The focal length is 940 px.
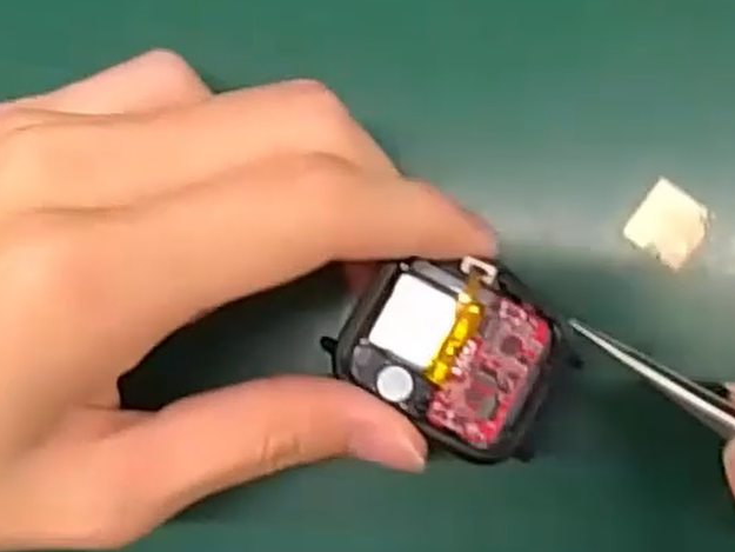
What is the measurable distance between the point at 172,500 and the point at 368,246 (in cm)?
6.3

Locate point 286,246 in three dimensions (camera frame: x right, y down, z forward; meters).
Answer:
(-0.014, -0.005, 0.165)

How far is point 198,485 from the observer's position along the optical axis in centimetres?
18.2

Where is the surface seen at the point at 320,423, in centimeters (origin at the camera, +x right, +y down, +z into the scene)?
(-0.9, 2.9, 18.5)

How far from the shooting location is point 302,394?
0.610ft

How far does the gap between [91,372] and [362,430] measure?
0.056 m

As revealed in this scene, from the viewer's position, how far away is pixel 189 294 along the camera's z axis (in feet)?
0.522

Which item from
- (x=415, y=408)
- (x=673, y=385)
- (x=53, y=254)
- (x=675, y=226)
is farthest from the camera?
(x=675, y=226)

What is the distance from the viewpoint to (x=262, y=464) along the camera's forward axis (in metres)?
0.185

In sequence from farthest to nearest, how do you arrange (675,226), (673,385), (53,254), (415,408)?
(675,226) > (415,408) > (673,385) > (53,254)

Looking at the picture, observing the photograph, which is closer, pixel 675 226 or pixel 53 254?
pixel 53 254

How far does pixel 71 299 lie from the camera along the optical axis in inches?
5.88

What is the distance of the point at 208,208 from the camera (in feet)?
0.531

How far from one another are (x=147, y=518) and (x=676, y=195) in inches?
5.31

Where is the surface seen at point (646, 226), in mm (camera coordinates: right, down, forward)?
(63, -11, 215)

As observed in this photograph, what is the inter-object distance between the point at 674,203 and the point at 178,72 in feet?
0.378

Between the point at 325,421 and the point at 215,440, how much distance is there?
0.022m

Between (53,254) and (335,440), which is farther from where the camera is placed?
(335,440)

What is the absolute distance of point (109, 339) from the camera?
0.154m

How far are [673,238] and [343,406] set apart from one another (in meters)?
0.086

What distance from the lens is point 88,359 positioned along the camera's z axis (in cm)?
15.5

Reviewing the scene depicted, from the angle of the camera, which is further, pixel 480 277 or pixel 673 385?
pixel 480 277

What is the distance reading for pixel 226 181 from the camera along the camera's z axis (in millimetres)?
165
